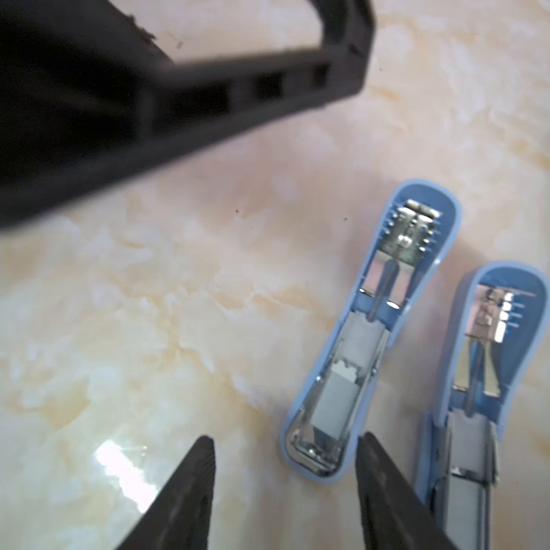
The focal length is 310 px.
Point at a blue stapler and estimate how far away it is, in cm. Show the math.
Pixel: (420, 220)
Opposite edges: (302, 473), (437, 185)
Size in the image = √((437 − 302)² + (473 − 185)²) = 318 px
True size ≈ 11.5 cm
Depth = focal length × true size / size in the image = 310 × 11.5 / 318 = 11.2 cm
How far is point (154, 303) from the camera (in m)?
0.141
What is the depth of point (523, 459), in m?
0.122
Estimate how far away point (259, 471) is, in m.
0.121
